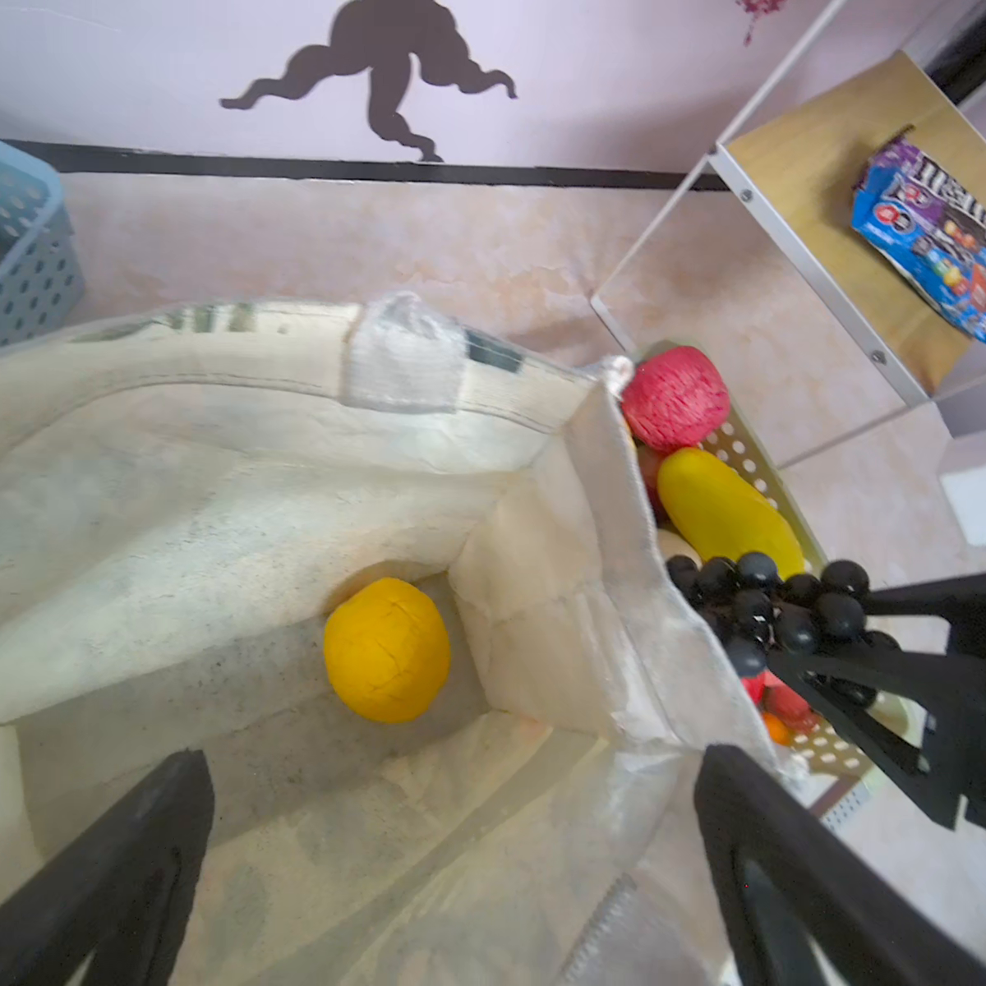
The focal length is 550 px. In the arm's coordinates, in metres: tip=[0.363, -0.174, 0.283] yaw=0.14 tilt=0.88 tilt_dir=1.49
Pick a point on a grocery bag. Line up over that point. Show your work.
Grocery bag: at (163, 513)
Going straight down, the gripper lands at: (333, 735)
Gap right in the picture ~ -0.082 m
Gap up in the picture ~ 0.081 m
Picture right, in the arm's axes = (cos(yaw), sin(yaw)) = (cos(0.14), sin(0.14)) = (0.990, 0.140)
Picture up, in the arm's axes = (-sin(yaw), cos(yaw)) = (-0.140, 0.990)
Move = gap right * picture right + gap up * picture up = -0.082 * (0.990, 0.140) + 0.081 * (-0.140, 0.990) = (-0.093, 0.069) m
Goal = tip + move = (0.363, -0.174) + (-0.093, 0.069) = (0.270, -0.105) m
Distance to move = sqrt((-0.093)**2 + 0.069**2) = 0.116 m
Lined up already (within 0.02 m)? 0.116 >= 0.02, so no
